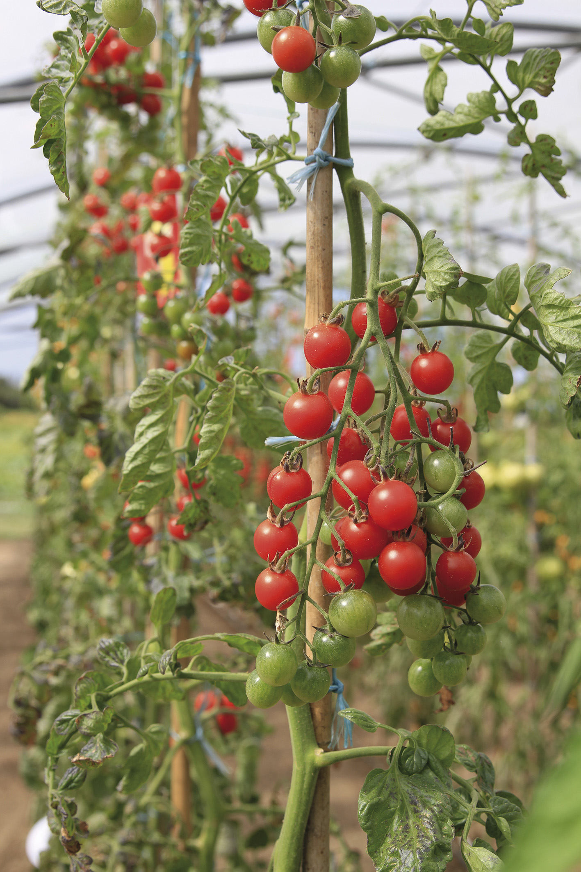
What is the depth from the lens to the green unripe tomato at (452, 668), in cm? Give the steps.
Opposite edges: (449, 651), (449, 686)
Actual size across the line of sight ≈ 2.6 cm
Apparent size = 686 - 651 = 35 px
Focal length ≈ 640 px
Depth = focal length * actual size / apparent size = 640 * 2.6 / 35 = 47.5 cm
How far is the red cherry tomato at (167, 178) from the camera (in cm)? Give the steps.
Opposite edges: (151, 182), (182, 182)
Actual size across the line of sight ≈ 5.2 cm
Apparent size = 182 - 151 = 31 px
Depth = focal length * actual size / apparent size = 640 * 5.2 / 31 = 107.4 cm
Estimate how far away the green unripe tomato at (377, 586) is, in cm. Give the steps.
Opposite edges: (370, 565), (390, 599)
Actual size across the line of sight ≈ 3.2 cm
Apparent size = sqrt((390 - 370)^2 + (599 - 565)^2) = 39 px
Depth = focal length * actual size / apparent size = 640 * 3.2 / 39 = 52.5 cm
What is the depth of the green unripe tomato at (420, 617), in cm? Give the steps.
Opposite edges: (396, 615), (444, 615)
Actual size across the line of sight ≈ 3.4 cm
Apparent size = 444 - 396 = 48 px
Depth = focal length * actual size / apparent size = 640 * 3.4 / 48 = 45.3 cm
